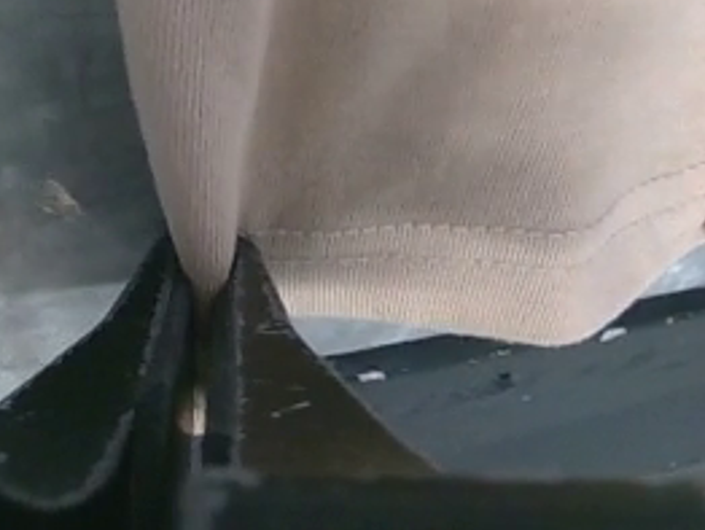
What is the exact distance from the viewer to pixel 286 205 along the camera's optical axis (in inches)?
5.83

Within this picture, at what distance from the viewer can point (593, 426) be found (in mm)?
245

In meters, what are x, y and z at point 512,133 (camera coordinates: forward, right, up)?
(0.152, 0.023, 0.019)

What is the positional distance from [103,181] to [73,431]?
0.192 ft

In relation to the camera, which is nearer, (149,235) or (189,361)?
(189,361)

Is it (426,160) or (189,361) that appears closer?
(189,361)

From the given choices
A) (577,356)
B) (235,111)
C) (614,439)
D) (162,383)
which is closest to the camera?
(162,383)

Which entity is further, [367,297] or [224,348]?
[367,297]

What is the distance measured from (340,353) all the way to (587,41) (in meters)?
0.073

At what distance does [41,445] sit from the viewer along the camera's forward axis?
3.03 inches

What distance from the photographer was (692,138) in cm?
16.8

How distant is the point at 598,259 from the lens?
0.179 meters

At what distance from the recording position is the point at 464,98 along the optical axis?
14.3 cm

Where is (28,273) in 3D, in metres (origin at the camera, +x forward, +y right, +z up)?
(0.142, -0.044, -0.001)

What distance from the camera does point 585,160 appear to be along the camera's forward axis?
6.31 inches

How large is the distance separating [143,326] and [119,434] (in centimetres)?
2.6

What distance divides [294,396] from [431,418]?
0.126m

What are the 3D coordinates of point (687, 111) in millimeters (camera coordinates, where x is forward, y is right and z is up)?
(162, 50, 23)

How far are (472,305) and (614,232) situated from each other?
2.6 centimetres

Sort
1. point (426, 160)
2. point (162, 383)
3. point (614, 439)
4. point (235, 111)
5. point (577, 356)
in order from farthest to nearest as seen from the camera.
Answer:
1. point (614, 439)
2. point (577, 356)
3. point (426, 160)
4. point (235, 111)
5. point (162, 383)

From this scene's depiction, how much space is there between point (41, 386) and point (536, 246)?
98 millimetres

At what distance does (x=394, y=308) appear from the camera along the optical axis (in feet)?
0.562

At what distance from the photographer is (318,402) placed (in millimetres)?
90
